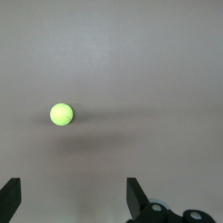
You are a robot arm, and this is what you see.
<question>Figure out the distance from the fingertips to the tennis ball at (61, 115). I need it in millimeters.</question>
<answer>349 mm</answer>
